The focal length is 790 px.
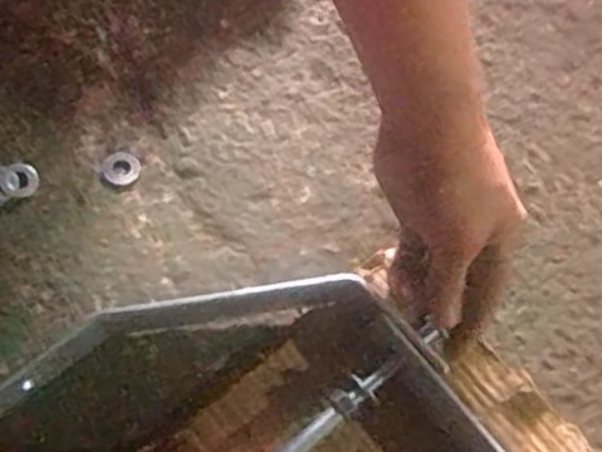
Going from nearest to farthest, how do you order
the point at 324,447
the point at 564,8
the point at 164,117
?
the point at 324,447
the point at 164,117
the point at 564,8

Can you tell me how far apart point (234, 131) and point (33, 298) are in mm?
180

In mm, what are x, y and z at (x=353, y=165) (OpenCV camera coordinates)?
(38, -43, 563)

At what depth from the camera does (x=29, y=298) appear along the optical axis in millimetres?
510

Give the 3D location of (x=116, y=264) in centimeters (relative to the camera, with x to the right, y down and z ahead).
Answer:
(-12.4, 2.6, 52.3)

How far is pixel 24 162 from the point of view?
541mm

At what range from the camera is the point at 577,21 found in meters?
0.618

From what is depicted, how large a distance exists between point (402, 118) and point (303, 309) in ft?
0.517

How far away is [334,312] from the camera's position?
1.672ft

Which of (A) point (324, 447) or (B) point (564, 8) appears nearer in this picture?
(A) point (324, 447)

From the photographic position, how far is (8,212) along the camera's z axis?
52.6 cm

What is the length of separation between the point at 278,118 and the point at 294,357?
17.8 cm

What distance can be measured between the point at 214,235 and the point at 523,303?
0.217m

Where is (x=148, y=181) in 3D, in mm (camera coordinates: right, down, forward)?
(-106, -31, 546)

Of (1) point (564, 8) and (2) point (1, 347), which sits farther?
(1) point (564, 8)

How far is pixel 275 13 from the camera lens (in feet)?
1.978

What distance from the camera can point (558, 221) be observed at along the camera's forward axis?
1.838 feet

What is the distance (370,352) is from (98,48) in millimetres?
299

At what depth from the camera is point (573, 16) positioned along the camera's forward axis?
24.38 inches

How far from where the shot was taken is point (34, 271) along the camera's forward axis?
0.516 m

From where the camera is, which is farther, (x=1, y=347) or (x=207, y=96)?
(x=207, y=96)

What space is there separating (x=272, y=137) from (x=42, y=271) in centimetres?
18.4

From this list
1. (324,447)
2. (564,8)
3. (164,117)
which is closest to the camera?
(324,447)
